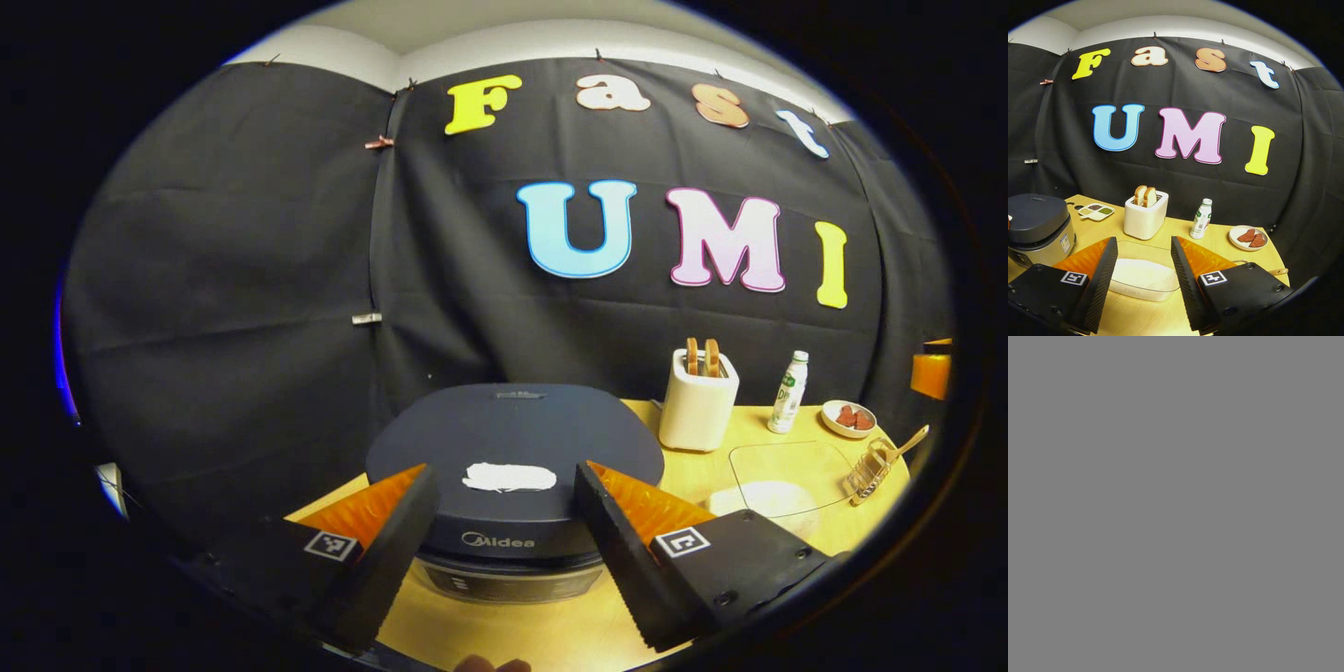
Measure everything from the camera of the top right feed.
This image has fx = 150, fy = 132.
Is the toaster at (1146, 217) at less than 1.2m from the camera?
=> Yes
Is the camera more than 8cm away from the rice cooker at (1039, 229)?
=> Yes
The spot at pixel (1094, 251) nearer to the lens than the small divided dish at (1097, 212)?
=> Yes
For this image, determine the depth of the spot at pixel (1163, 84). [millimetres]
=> Somewhere near 769mm.
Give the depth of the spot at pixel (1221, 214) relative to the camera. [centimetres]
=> It's about 87.9cm away.
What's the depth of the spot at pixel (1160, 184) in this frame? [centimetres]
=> 85.7cm from the camera.
